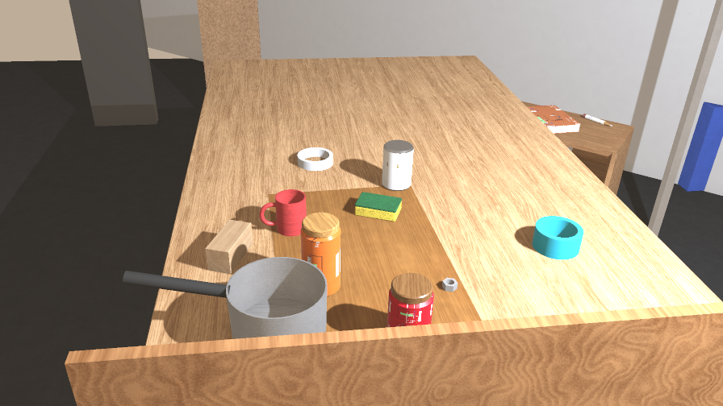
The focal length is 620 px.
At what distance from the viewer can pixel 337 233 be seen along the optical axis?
3.665ft

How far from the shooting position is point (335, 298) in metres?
1.17

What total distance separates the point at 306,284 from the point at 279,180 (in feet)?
1.66

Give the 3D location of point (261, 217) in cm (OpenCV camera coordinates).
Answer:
(-21.8, 3.2, 133.3)

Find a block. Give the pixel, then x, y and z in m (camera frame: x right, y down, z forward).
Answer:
(229, 246), at (-0.260, 0.087, 1.211)

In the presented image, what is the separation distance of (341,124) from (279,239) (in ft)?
2.17

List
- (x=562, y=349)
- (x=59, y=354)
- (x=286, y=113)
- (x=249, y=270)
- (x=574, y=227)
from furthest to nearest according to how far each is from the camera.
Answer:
(x=59, y=354), (x=286, y=113), (x=574, y=227), (x=249, y=270), (x=562, y=349)

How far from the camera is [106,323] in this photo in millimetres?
2458

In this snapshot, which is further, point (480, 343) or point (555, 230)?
point (555, 230)

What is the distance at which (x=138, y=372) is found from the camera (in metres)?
0.72

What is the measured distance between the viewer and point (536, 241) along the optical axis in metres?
1.31

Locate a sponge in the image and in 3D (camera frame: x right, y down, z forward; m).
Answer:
[378, 206], at (0.038, 0.008, 1.407)

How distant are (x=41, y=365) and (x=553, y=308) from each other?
1926mm

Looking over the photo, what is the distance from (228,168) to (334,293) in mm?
597

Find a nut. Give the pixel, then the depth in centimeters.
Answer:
(449, 284), 118.7 centimeters

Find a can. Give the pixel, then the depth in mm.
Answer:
(397, 165), 1496 mm

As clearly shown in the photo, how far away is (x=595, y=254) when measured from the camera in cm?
131.2

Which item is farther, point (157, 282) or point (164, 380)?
point (157, 282)

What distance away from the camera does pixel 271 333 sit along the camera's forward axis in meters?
0.98

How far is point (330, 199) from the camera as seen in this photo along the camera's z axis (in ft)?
4.89

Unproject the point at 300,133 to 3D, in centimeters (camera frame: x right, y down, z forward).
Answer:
(-18.1, -20.8, 183.3)
